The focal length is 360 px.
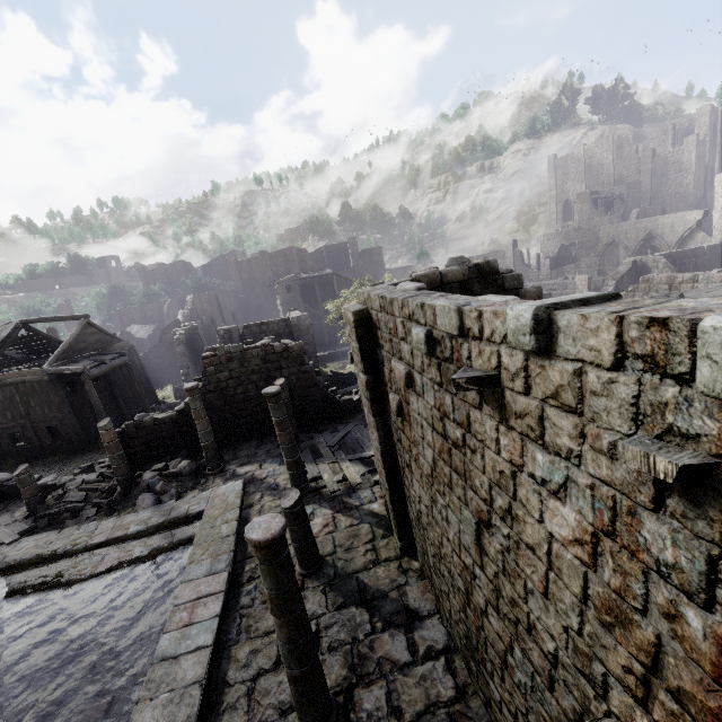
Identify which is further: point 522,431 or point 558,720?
point 558,720

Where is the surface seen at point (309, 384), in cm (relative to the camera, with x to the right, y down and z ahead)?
(-261, 118, 1834)

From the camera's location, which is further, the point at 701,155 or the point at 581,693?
the point at 701,155

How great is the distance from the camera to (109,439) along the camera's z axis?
14203mm

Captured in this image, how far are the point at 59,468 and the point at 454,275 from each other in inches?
981

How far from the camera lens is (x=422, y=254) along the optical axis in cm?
7919

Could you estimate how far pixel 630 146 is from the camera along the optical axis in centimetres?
5494

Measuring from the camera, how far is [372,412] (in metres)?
8.41

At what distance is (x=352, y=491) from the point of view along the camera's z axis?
41.1 ft

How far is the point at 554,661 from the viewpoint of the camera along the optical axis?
11.8ft

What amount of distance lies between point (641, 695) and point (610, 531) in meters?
1.21

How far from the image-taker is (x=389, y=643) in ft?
24.2

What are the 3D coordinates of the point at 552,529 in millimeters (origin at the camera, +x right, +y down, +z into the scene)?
(1679, 1481, 3170)

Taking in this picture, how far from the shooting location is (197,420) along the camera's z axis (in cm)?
1488

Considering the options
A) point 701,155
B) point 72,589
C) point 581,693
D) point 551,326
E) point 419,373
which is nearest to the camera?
point 551,326

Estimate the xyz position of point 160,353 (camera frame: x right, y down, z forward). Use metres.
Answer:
(-21.77, -0.80, 39.25)

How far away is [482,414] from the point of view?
13.2 ft

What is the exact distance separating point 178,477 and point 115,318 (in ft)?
176

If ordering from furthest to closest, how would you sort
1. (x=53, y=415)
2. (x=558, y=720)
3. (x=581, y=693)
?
(x=53, y=415) → (x=558, y=720) → (x=581, y=693)

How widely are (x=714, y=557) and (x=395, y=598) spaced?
7953 mm

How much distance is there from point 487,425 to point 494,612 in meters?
2.83

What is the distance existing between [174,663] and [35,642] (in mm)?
4873

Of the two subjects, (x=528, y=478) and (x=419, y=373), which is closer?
(x=528, y=478)
